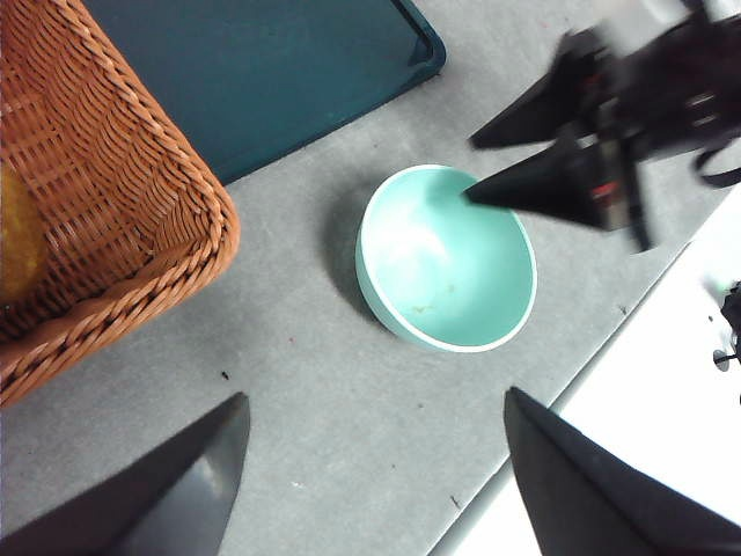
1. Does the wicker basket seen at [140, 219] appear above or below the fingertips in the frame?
In the frame, the wicker basket seen at [140, 219] is above the fingertips.
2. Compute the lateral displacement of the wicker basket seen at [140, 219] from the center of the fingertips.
I'd say 5 inches to the left.
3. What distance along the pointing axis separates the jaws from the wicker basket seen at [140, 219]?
7 inches in the pointing direction.
